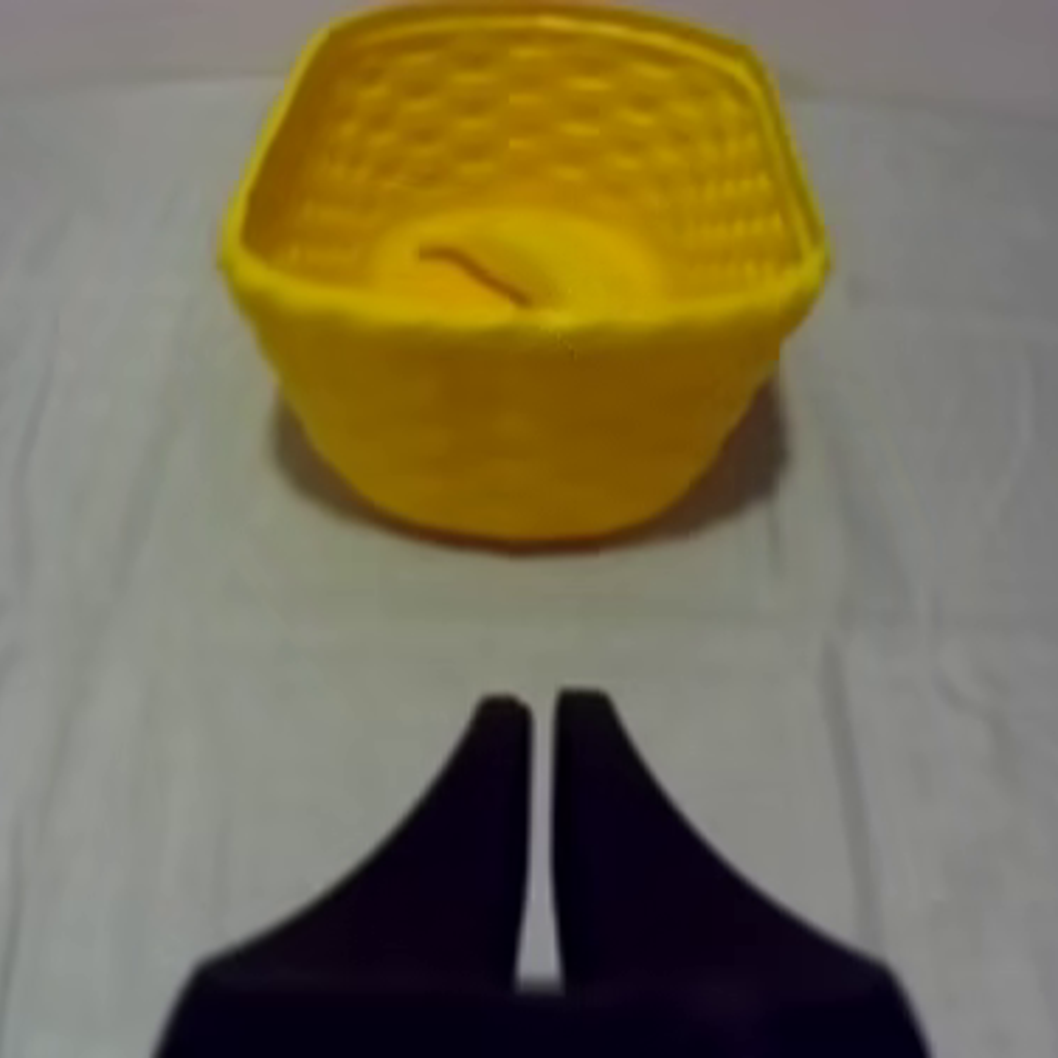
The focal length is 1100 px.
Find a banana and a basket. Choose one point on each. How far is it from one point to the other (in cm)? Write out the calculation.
Banana: at (496, 268), depth ≈ 45.8 cm
Basket: at (524, 423), depth ≈ 31.0 cm
Gap in the image plane ≈ 8.4 cm
Depth gap = 45.8 − 31.0 = 14.8 cm
Straight-line distance = √(gap in the image plane² + depth gap²) = √(8.4² + 14.8²) = 17.0 cm
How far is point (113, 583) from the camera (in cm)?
34.2
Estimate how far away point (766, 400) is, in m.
0.421
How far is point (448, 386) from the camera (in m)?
0.295
